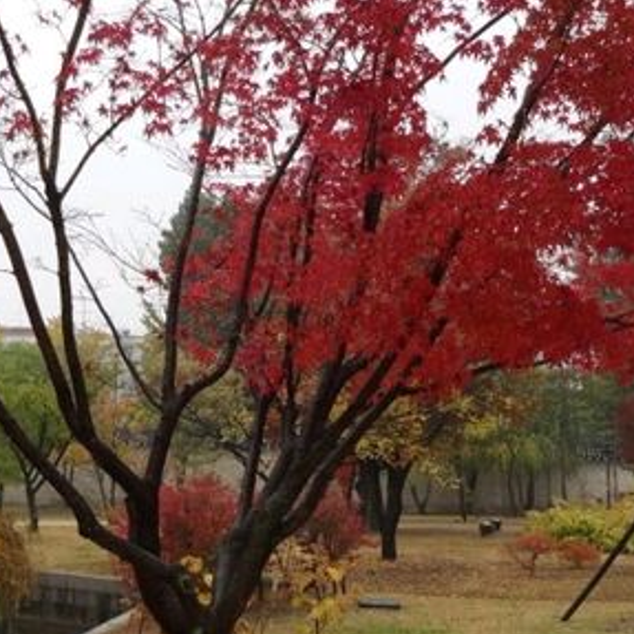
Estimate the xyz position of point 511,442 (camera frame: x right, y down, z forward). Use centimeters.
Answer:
(629, 407, 4106)

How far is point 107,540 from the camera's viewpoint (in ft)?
17.0

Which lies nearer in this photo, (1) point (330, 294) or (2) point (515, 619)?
(1) point (330, 294)

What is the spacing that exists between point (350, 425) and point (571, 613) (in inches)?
514

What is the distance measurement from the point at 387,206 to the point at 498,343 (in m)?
1.23

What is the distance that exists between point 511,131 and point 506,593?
58.0 feet

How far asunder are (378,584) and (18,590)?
690 cm

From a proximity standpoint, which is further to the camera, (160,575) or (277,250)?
(277,250)

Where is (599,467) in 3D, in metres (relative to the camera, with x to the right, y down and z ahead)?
(12.29, 6.51, 55.48)

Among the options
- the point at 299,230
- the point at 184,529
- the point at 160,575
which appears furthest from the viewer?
the point at 184,529

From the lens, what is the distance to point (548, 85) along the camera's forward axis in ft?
17.3

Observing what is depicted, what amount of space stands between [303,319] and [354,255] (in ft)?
2.51

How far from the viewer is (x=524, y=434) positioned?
43059 mm

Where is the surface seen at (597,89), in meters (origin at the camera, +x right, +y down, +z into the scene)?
(1.13, -0.92, 5.04)

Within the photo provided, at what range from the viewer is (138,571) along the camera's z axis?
5360mm

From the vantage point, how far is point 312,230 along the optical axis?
6332mm

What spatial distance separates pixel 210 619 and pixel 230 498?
42.0ft

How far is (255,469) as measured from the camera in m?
6.90

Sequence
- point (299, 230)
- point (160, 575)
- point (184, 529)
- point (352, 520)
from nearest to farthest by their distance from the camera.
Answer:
1. point (160, 575)
2. point (299, 230)
3. point (184, 529)
4. point (352, 520)

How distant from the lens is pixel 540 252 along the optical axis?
5.24 metres

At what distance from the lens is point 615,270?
244 inches

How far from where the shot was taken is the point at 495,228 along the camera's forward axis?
16.6 ft

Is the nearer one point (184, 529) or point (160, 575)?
point (160, 575)
